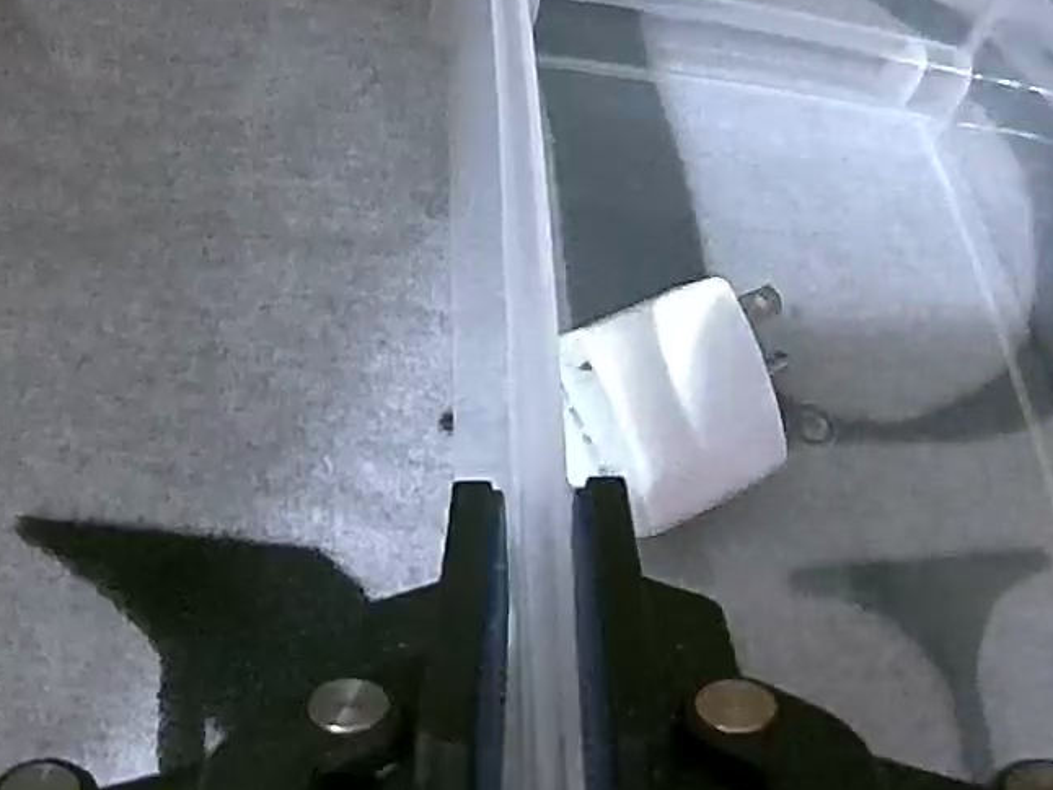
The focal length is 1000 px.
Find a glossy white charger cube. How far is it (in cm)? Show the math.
Pixel: (669, 398)
Endpoints: (628, 308), (700, 514)
Apparent span = √((700 − 628)² + (514 − 308)²) = 218 px
Actual span ≈ 3.7 cm
Distance from the camera = focal length × actual span / apparent span = 1000 × 3.7 / 218 = 17.0 cm
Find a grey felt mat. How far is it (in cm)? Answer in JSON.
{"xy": [150, 284], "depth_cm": 19.3}
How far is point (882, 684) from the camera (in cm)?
17.4
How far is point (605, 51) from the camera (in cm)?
26.6
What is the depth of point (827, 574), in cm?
18.7
